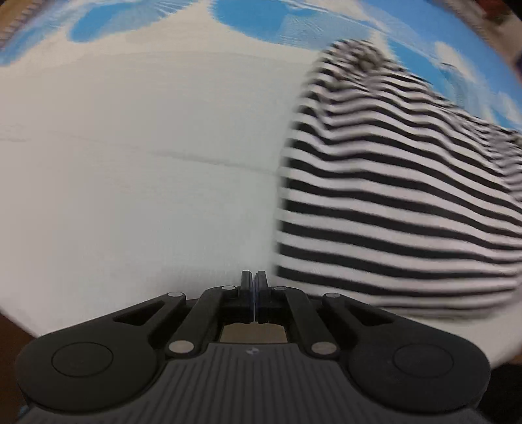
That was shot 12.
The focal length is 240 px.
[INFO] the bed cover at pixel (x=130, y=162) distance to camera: 20.1 cm.
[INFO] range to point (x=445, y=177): 15.5 cm.
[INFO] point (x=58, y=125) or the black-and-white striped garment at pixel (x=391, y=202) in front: The black-and-white striped garment at pixel (x=391, y=202).
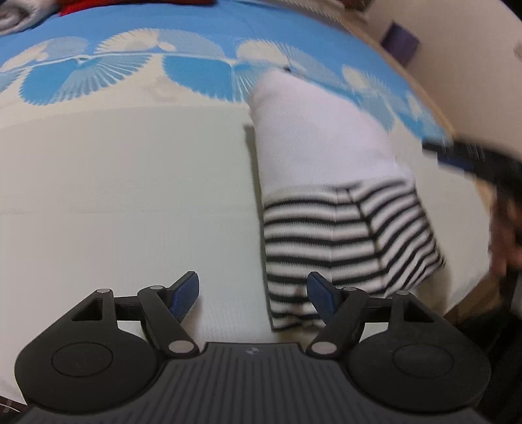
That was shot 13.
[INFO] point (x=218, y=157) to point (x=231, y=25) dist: 53.1 cm.
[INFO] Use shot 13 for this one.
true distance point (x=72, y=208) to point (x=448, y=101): 155.4 cm.
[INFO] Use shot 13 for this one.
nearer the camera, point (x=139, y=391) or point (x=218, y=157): Point (x=139, y=391).
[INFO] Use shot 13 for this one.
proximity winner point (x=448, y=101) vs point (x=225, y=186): Point (x=225, y=186).
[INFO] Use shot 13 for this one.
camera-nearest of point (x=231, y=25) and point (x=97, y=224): Point (x=97, y=224).
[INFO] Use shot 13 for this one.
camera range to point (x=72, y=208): 18.9 cm.
